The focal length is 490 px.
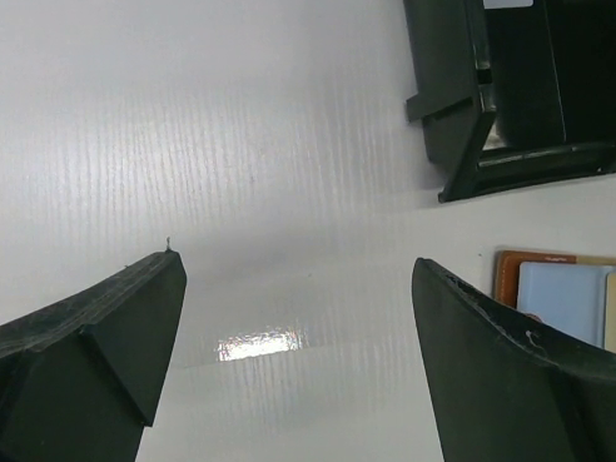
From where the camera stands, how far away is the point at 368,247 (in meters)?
0.290

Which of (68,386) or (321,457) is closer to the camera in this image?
(68,386)

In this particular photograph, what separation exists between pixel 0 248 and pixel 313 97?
185 millimetres

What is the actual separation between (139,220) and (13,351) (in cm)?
19.5

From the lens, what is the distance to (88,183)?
0.257 m

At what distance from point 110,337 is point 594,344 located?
0.317 metres

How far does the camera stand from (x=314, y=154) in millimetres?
281

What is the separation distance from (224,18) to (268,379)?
0.205 meters

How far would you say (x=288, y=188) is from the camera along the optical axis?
0.915 feet

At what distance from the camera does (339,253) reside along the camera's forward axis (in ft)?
0.939

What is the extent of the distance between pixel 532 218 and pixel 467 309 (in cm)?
24.2

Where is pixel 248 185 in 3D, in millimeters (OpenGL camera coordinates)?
(-33, 25, -274)

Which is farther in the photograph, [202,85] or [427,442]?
[427,442]

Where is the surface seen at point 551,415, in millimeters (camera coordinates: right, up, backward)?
(31, -23, -63)

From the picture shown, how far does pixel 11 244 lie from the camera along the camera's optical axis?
25.1 cm

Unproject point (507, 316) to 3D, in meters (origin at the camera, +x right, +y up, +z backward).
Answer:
(0.039, -0.017, -0.096)

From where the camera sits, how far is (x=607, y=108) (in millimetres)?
271

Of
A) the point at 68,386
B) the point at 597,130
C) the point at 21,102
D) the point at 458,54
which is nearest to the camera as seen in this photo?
the point at 68,386

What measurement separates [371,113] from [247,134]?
75 millimetres

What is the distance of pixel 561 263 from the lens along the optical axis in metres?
0.313

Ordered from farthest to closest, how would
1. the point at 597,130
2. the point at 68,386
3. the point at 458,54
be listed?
the point at 597,130 > the point at 458,54 > the point at 68,386

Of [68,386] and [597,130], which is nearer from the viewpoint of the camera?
[68,386]

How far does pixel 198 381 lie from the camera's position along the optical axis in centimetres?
27.2
